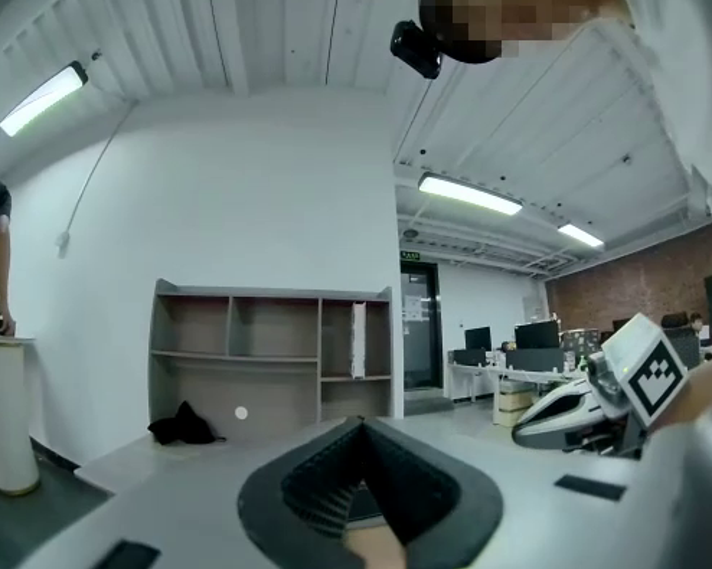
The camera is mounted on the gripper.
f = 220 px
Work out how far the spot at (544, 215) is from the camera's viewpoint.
2.56 m

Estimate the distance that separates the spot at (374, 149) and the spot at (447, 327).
3.50 m

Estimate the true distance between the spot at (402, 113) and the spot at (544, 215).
2.58 m

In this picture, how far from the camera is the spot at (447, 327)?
3.84 m

